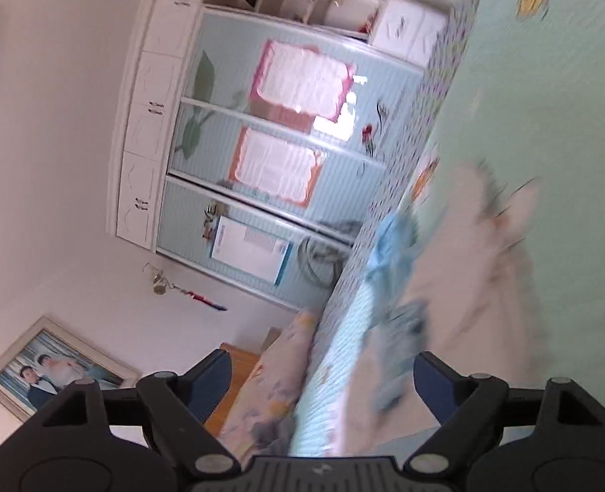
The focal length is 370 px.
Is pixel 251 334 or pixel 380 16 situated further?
pixel 251 334

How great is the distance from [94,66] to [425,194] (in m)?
2.591

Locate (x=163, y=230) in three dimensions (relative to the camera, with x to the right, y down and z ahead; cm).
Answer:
(-120.0, -14.9, 301.9)

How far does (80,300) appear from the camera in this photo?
2.364 m

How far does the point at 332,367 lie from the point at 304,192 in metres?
1.887

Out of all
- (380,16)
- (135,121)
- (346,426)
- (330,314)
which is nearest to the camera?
(346,426)

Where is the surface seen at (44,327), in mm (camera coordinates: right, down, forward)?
(-1793, 519, 2036)

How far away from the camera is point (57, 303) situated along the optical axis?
2.251 m

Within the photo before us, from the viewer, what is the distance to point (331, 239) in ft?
8.947

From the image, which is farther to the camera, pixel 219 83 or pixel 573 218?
pixel 219 83

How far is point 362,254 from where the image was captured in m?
1.216

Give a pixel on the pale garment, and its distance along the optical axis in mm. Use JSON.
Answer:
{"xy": [470, 264], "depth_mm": 282}

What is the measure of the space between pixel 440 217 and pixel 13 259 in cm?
272.0

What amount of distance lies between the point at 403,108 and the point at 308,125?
0.640 meters

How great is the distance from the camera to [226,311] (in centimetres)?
280.0

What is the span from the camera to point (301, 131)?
2436 millimetres

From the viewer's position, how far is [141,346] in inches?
88.78

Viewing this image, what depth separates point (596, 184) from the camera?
147mm
